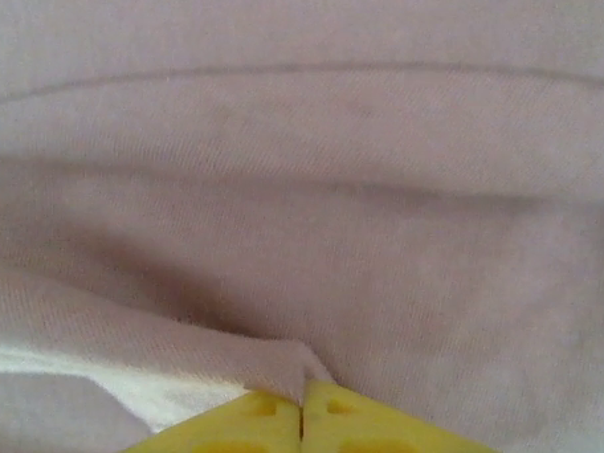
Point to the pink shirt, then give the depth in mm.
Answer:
[298, 162], 108 mm

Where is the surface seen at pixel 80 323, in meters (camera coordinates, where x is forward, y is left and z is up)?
(0.099, 0.042, -0.019)

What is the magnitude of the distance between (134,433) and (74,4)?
0.331 feet

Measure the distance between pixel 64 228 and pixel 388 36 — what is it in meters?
0.08

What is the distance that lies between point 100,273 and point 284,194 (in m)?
0.04

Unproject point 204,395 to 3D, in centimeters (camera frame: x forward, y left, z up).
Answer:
(10.0, 1.9, -3.2)

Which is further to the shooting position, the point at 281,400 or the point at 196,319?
the point at 196,319

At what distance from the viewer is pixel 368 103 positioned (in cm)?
10.6

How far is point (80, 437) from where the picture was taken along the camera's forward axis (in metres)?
0.13

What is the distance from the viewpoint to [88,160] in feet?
0.37

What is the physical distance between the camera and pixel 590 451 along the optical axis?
0.379 feet

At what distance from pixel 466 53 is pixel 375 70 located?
0.063 ft

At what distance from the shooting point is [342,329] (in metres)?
0.11

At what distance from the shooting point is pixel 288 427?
0.242 feet

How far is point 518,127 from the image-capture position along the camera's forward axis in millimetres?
105

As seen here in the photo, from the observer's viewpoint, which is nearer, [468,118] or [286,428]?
[286,428]

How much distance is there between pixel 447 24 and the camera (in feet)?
0.34
